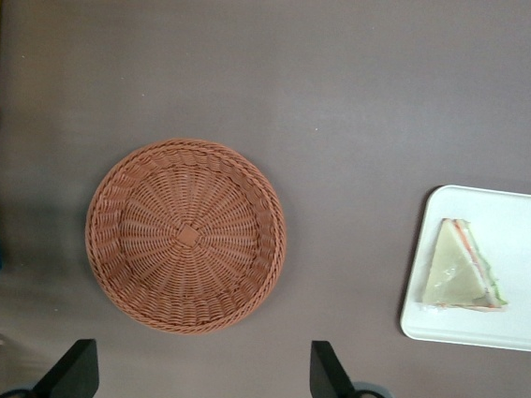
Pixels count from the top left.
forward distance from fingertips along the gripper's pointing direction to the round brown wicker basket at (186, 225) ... 0.41 m
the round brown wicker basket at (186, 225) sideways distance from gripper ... Left: 0.06 m
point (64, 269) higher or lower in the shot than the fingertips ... Higher
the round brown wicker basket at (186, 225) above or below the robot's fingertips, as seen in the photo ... Above
